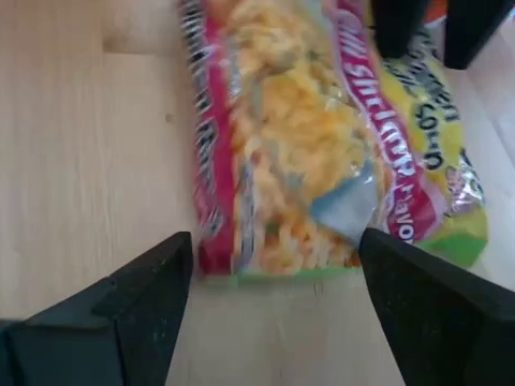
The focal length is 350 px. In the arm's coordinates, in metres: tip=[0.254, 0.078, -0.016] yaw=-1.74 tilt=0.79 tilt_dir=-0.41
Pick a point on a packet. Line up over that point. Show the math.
Packet: at (330, 139)
Spot straight below the gripper: (276, 252)
Error right in the picture: about 0.011 m
Error up in the picture: about 0.029 m
Picture right, in the arm's axes = (cos(yaw), sin(yaw)) = (cos(-1.74), sin(-1.74)) = (-0.168, -0.986)
Picture up, in the arm's axes = (-sin(yaw), cos(yaw)) = (0.986, -0.168)
Move = error right * picture right + error up * picture up = 0.011 * (-0.168, -0.986) + 0.029 * (0.986, -0.168) = (0.027, -0.016) m
Target = tip + move = (0.254, 0.078) + (0.027, -0.016) = (0.281, 0.062) m
Distance to move = sqrt(0.027^2 + (-0.016)^2) = 0.031 m
Lined up already (within 0.02 m)? 0.031 >= 0.02, so no
